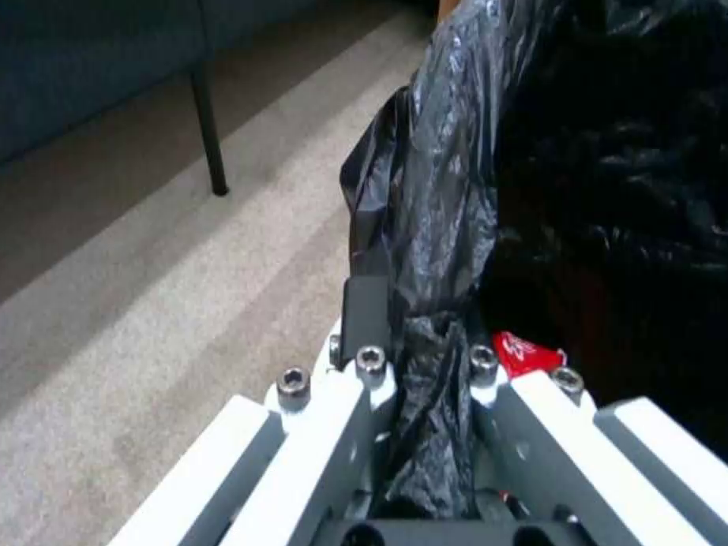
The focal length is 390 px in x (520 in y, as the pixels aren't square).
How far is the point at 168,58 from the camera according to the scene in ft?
1.637

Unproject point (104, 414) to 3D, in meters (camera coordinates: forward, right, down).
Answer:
(0.435, -0.296, 0.121)

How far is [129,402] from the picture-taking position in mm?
447

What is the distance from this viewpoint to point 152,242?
59.5 centimetres

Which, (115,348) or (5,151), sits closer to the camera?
(5,151)

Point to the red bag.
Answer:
(524, 352)

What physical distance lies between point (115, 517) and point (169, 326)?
18.5cm

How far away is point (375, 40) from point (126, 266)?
0.857 meters

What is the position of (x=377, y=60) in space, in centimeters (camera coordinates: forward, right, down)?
(105.3, 3.8, -44.1)

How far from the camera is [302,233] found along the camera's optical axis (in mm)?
635

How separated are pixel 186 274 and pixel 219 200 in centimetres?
13.9

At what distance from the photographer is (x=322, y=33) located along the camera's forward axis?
1.132 metres

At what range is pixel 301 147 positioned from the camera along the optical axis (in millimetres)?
775

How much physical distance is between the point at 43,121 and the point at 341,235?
39.5cm

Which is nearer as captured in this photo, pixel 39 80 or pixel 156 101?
pixel 39 80

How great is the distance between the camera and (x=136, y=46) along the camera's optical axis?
45.6 centimetres

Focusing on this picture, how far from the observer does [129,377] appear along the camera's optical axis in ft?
1.522

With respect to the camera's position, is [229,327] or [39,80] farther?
[229,327]
